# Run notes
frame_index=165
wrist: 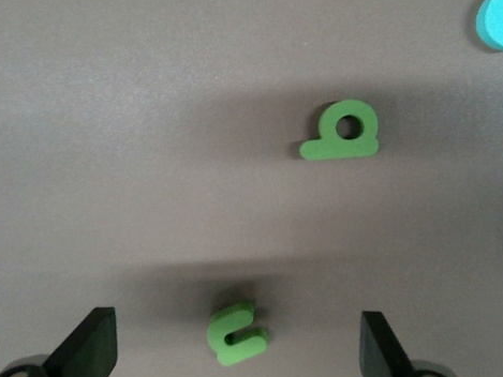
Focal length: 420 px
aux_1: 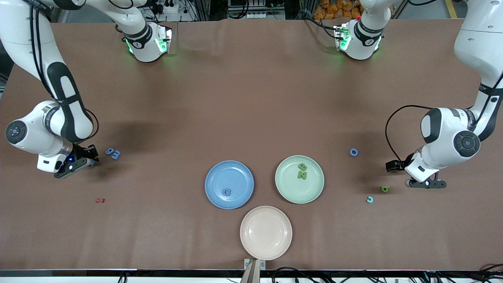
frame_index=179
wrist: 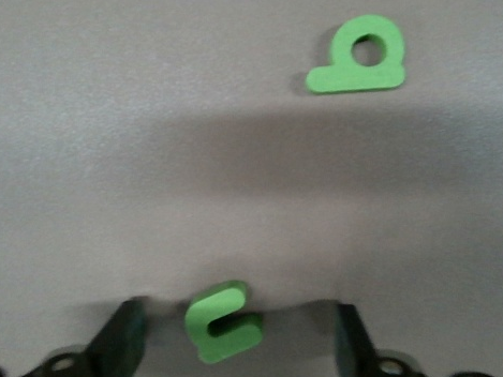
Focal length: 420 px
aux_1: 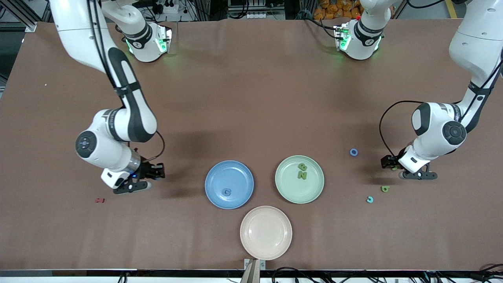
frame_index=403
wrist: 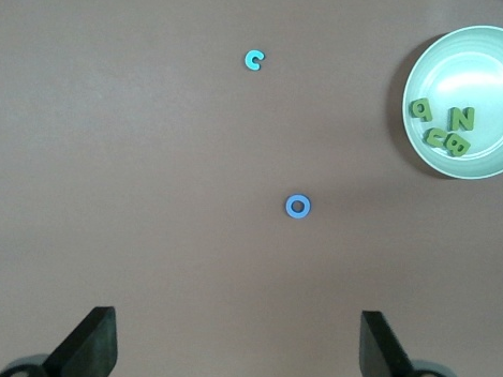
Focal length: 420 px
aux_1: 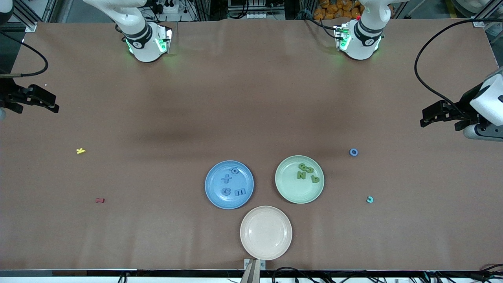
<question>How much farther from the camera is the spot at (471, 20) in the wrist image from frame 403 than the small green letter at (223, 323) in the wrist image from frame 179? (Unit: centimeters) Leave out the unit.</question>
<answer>37.6</answer>
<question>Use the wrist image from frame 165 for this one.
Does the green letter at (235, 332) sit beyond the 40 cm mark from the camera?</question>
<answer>No.</answer>
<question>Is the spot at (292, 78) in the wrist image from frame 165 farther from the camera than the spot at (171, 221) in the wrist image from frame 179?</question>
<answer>Yes.</answer>
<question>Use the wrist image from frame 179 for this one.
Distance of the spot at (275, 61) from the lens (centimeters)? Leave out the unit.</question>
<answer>14.2</answer>
